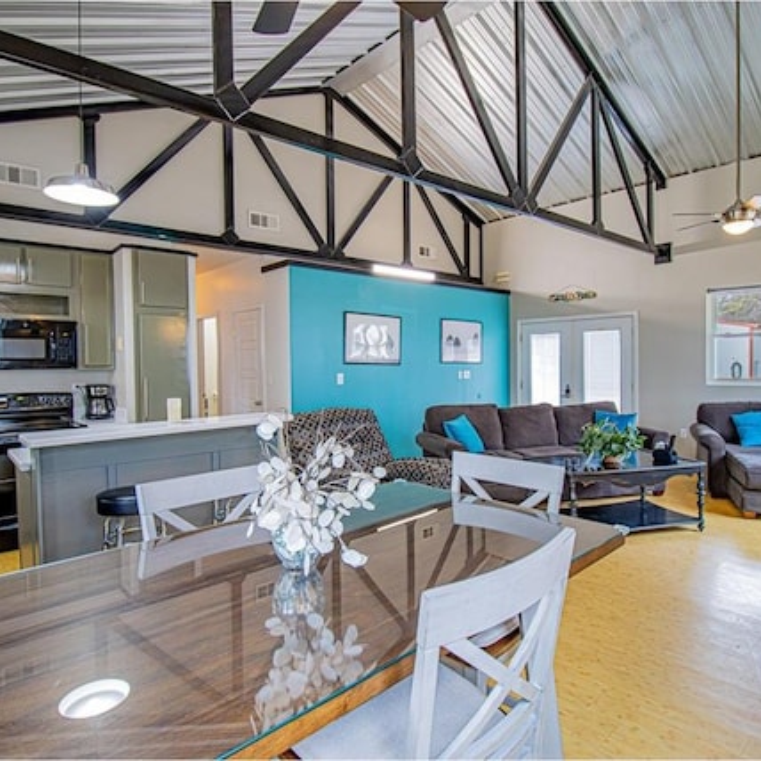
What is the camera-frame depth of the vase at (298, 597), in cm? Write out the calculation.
Edge pixels: (271, 595), (324, 595)
Real size parallel to the image plane ≈ 13.7 cm
Size in pixels = 324 - 271 = 53 px
Focal length ≈ 550 px
Distance from the camera = focal length × real size / size in pixels = 550 × 13.7 / 53 = 142.2 cm
